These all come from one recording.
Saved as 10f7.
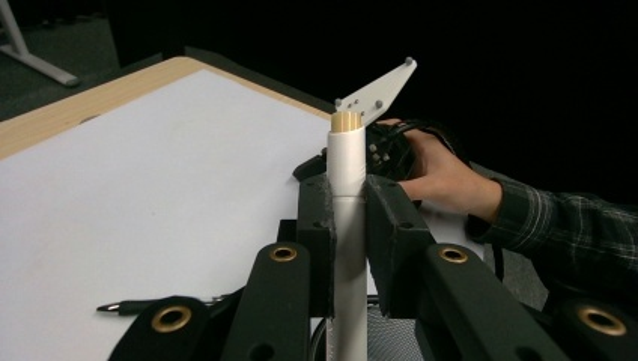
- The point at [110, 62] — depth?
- Somewhere near 1.747m.
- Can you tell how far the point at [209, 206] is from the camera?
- Looks like 0.349m.
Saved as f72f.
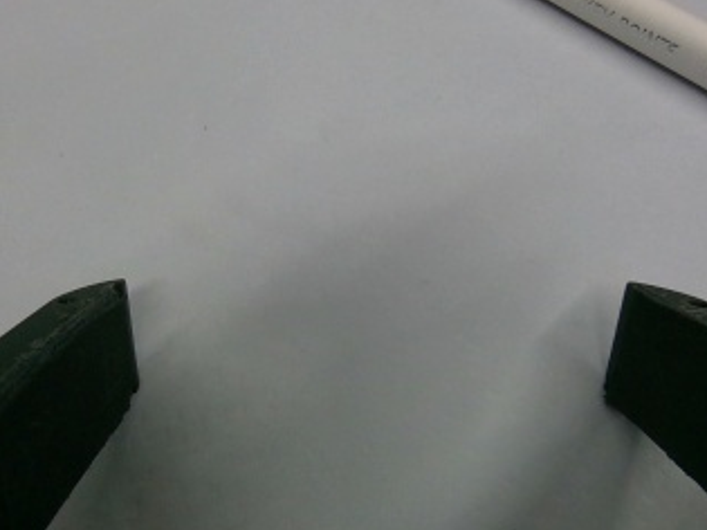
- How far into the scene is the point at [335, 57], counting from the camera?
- That's 0.139m.
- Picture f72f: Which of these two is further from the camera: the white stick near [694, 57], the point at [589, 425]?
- That's the white stick near [694, 57].
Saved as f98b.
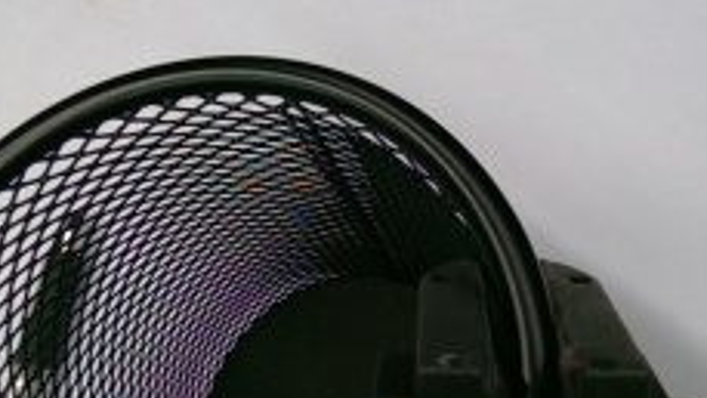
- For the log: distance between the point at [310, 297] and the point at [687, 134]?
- The distance is about 0.136m.
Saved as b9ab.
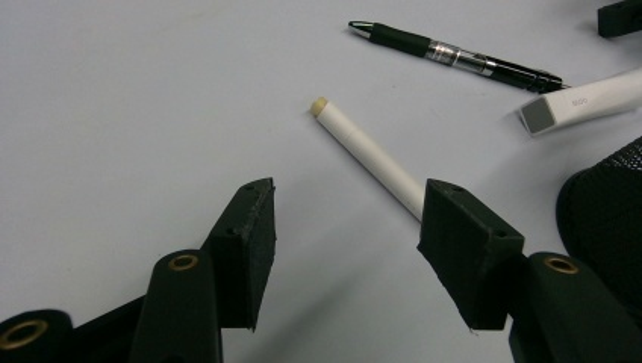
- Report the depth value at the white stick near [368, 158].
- Roughly 0.168m.
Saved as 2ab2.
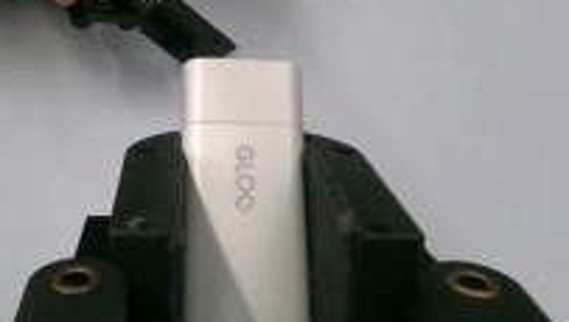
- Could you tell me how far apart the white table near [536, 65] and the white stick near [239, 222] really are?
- Best guess: 0.225m.
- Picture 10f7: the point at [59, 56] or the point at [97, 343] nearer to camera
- That's the point at [97, 343].
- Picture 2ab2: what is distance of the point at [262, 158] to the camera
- Roughly 0.103m.
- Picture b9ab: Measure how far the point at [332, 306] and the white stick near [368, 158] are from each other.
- Roughly 0.074m.
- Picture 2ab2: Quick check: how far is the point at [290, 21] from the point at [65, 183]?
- roughly 0.135m
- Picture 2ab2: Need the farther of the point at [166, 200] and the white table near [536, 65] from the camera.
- The more distant is the white table near [536, 65].
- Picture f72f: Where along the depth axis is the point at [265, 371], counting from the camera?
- Approximately 0.101m.
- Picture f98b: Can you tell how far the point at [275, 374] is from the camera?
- The depth is 0.198m.
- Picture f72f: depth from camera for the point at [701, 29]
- Around 0.130m.
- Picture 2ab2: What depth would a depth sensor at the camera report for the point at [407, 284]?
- 0.077m from the camera.
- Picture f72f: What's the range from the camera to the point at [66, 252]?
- Roughly 0.110m.
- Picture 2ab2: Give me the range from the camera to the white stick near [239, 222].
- 0.095m from the camera.
